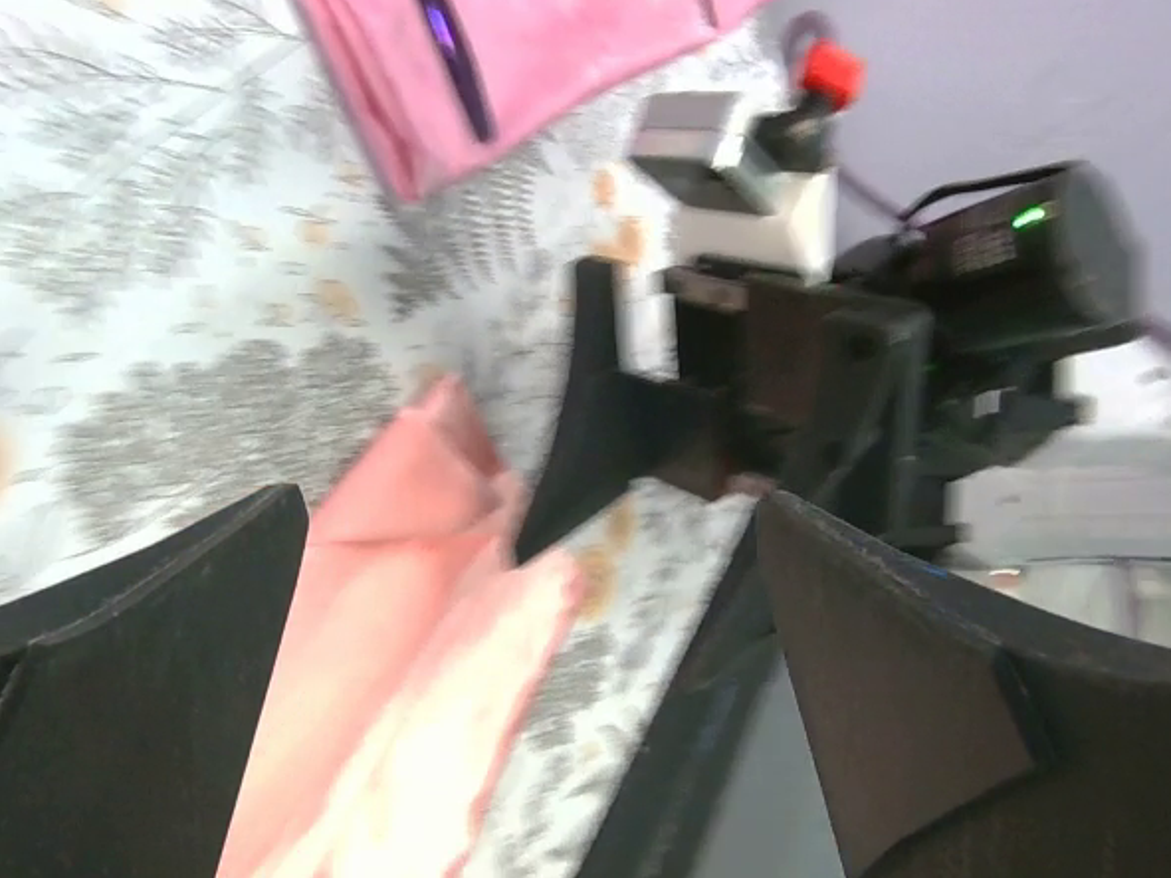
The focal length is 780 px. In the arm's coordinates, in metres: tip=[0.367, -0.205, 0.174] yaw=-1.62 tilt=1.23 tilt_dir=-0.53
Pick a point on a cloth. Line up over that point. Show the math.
Cloth: pixel (557, 28)
Where the gripper would land: (141, 503)
Offset right in the picture ≈ 0.194 m
Offset up in the picture ≈ 0.253 m
Picture right, in the arm's axes = (cos(yaw), sin(yaw)) = (cos(-1.62), sin(-1.62)) = (-0.049, -0.999)
Picture up, in the arm's axes = (-sin(yaw), cos(yaw)) = (0.999, -0.049)
Move = offset right · picture right + offset up · picture up = 0.194 · (-0.049, -0.999) + 0.253 · (0.999, -0.049) = (0.243, -0.206) m
Target = tip + move = (0.367, -0.205) + (0.243, -0.206) = (0.610, -0.411) m
Length of the move = √(0.243² + (-0.206)²) = 0.319 m
Lined up before the move (within 0.02 m)? 0.319 ≥ 0.02, so no
